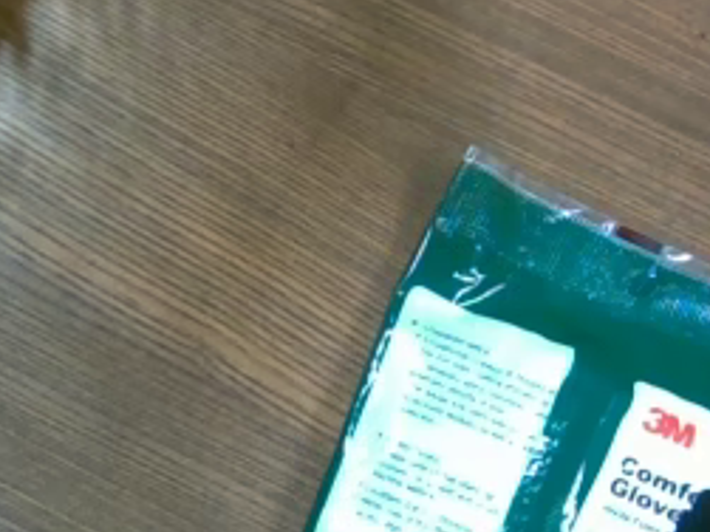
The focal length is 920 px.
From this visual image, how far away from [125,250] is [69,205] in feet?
0.07

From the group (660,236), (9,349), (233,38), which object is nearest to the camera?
(9,349)

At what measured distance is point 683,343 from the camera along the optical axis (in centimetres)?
29.5

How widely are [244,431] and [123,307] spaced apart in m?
0.05

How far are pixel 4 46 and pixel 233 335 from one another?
0.377ft

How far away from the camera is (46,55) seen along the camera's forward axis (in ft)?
0.90

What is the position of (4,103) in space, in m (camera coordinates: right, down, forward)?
(-0.109, -0.050, 0.270)

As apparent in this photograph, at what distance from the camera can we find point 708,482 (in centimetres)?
28.9

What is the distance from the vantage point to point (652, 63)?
31.2cm

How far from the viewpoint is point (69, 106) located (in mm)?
274

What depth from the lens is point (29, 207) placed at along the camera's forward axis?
270mm

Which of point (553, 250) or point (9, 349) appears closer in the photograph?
point (9, 349)

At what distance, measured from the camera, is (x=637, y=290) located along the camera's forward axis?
297mm

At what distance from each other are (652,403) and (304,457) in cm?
10.3

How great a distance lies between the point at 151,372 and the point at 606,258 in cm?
14.4

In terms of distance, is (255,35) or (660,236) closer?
(255,35)

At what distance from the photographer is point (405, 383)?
27.8 centimetres

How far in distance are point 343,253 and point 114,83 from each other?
8.9 cm

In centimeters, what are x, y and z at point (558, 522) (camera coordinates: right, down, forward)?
(5.7, 7.4, 28.2)

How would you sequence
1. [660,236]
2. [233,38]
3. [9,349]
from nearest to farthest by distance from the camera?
1. [9,349]
2. [233,38]
3. [660,236]

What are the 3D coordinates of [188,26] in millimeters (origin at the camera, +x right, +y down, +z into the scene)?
(-53, -76, 283)

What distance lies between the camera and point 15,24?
0.894ft

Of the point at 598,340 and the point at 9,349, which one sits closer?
the point at 9,349
